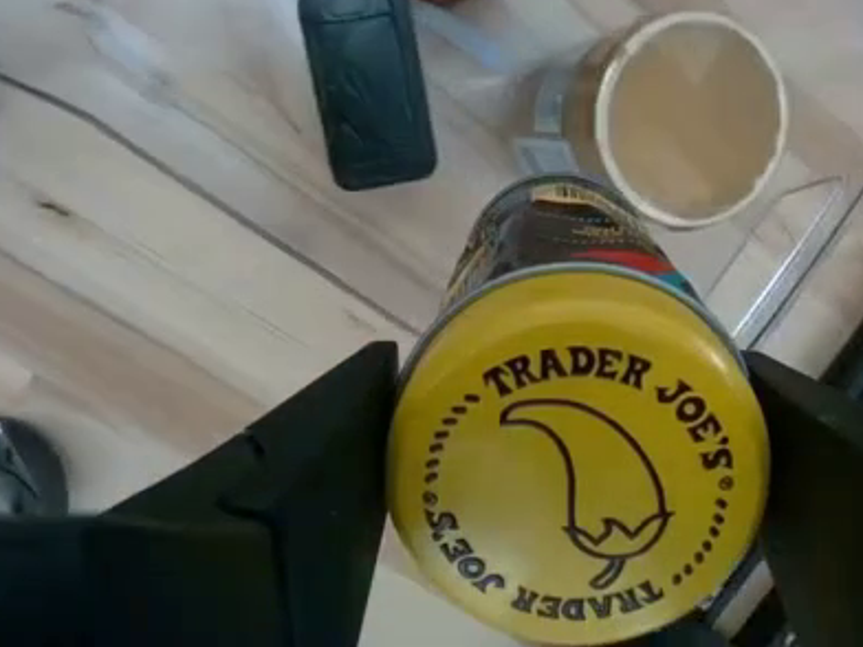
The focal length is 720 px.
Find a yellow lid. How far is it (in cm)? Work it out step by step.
Location: (580, 443)
Edges: (390, 457), (767, 457)
Size in the image = 767 - 390 = 377 px
True size ≈ 4.4 cm
Depth = focal length × true size / size in the image = 720 × 4.4 / 377 = 8.4 cm
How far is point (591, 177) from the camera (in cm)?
20.3
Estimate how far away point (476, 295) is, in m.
0.09
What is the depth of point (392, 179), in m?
0.21
